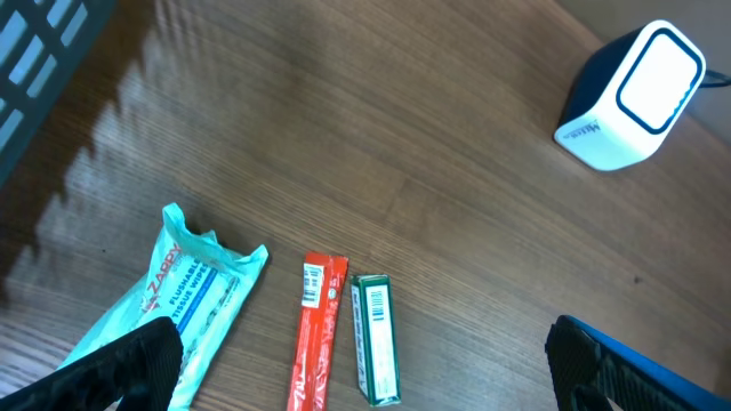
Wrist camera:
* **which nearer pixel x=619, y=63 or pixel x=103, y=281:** Pixel x=103, y=281.
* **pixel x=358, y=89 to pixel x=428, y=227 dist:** 14.0 cm.
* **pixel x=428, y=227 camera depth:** 34.1 cm.
